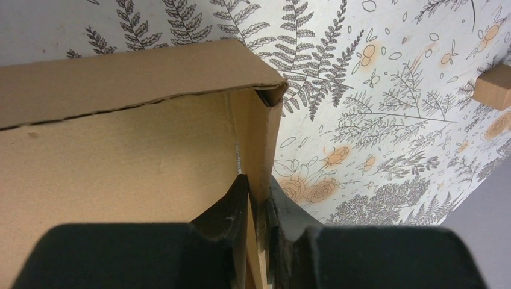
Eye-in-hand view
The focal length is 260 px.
To reach the plain brown corrugated-cardboard paper box located at (125,123) from the image centre, should the gripper move towards or away from the image's left edge?
Answer:
towards
Ignoring the half of the frame that the part of the plain brown corrugated-cardboard paper box located at (125,123) is missing from, which half remains to look at, left or right?
Answer:
left
